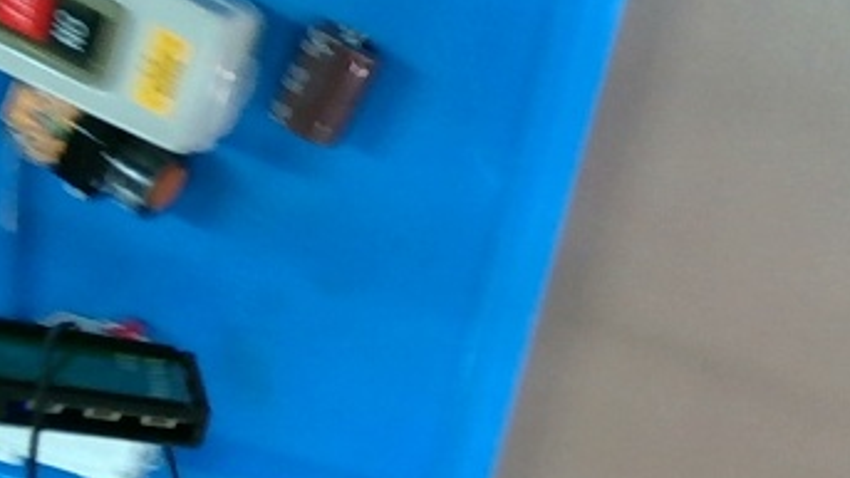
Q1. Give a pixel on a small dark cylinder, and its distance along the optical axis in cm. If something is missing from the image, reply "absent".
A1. 323,82, 37.1 centimetres

